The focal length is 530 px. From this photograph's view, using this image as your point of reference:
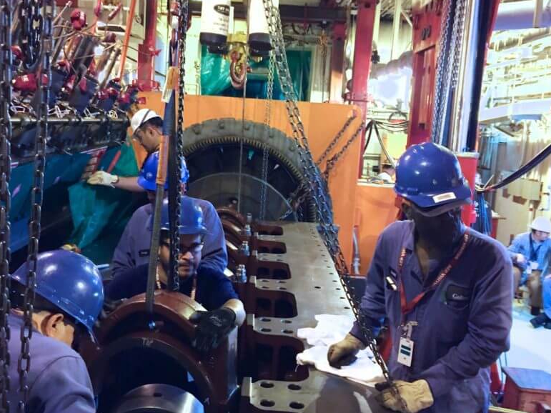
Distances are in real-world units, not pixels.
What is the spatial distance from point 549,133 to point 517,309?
18.8ft

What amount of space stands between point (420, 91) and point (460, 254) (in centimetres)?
252

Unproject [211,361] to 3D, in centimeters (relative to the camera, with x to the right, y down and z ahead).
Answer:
(-23, 55, 188)

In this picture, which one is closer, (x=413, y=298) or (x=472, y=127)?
(x=413, y=298)

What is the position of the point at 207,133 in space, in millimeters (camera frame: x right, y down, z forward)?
(-618, -666, 4786)

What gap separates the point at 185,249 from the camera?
2607 mm

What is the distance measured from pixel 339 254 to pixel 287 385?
90 centimetres

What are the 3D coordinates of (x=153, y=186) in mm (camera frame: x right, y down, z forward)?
(-784, -131, 3370)

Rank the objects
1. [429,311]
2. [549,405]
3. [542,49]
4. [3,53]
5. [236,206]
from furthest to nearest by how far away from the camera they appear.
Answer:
[542,49] → [236,206] → [549,405] → [429,311] → [3,53]

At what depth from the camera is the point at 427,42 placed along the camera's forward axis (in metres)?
4.25

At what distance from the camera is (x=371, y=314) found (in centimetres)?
266

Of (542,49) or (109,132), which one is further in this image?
(542,49)

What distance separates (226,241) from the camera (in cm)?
415

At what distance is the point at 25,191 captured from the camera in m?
4.11

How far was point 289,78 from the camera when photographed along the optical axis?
3180 millimetres

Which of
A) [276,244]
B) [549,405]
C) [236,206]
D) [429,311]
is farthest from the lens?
[236,206]

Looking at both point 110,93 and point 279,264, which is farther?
point 110,93

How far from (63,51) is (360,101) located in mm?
5518

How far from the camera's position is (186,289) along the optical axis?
2.74 meters

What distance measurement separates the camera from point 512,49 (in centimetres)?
1100

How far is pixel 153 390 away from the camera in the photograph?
1.81m

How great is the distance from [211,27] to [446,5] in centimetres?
167

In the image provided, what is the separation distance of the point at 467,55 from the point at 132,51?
645 cm
